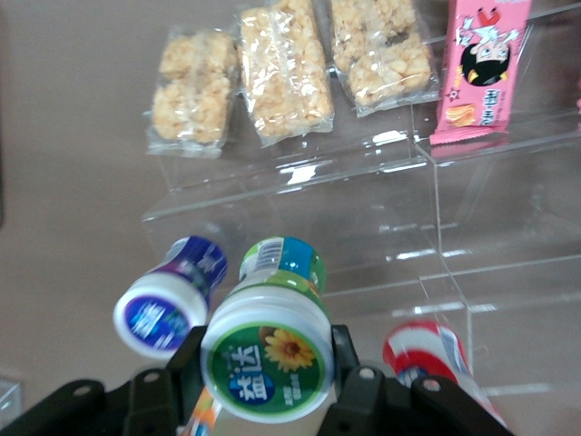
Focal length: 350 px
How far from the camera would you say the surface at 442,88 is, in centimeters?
26.5 cm.
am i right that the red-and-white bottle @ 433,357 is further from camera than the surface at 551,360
No.
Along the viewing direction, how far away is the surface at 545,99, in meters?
0.308 m.
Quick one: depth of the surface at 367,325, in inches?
16.1 in.
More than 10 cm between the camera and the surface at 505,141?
Yes.
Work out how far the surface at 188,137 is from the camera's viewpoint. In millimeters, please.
292 mm.
